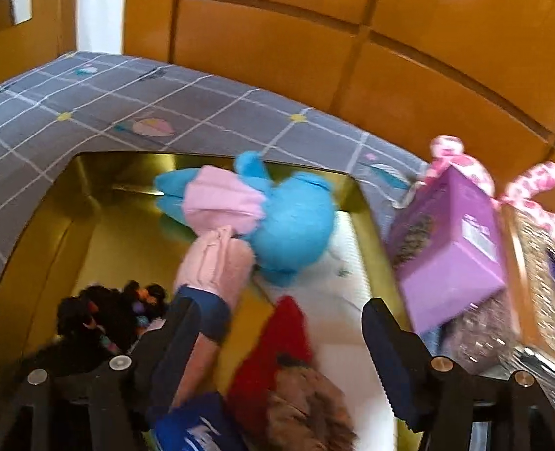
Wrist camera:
Which is closer to where the photo was taken from, the surface at <283, 196> or the surface at <403, 100>?
Answer:
The surface at <283, 196>.
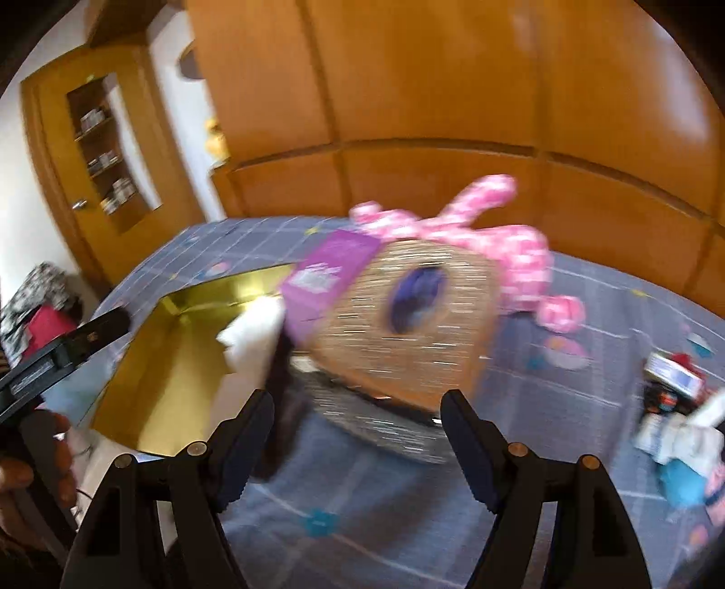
Which is closer to where the photo was taken from, the surface at <322, 181> or the surface at <517, 109>?
Answer:
The surface at <517, 109>.
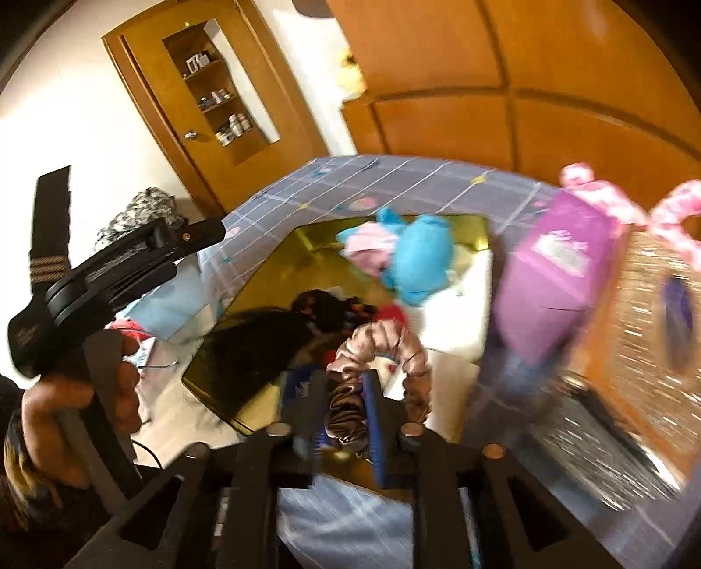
Which is closer to where the photo was taken from, the surface at <273, 108> or the surface at <465, 359>?
Answer:
The surface at <465, 359>.
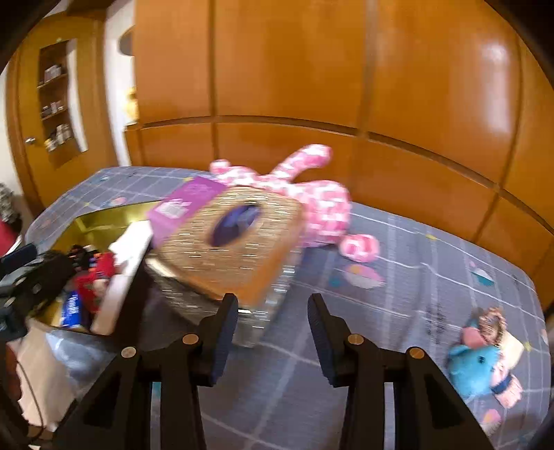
Which is closer to where the photo was taken from, the surface at <144, 213> or the surface at <247, 120>?
Answer:
The surface at <144, 213>.
